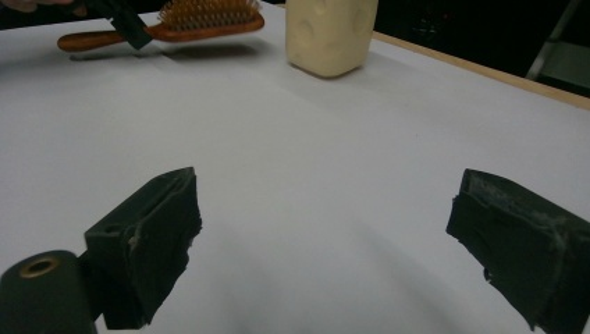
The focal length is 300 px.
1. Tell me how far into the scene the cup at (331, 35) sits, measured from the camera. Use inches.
Depth: 12.3 inches.
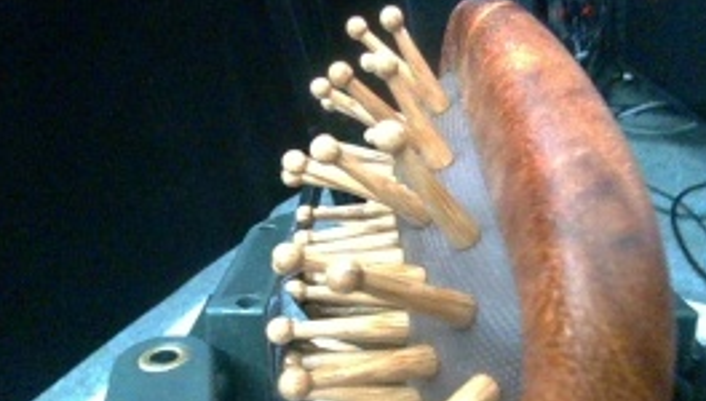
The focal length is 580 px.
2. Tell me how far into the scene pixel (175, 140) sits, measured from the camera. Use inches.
Depth: 46.9 inches.
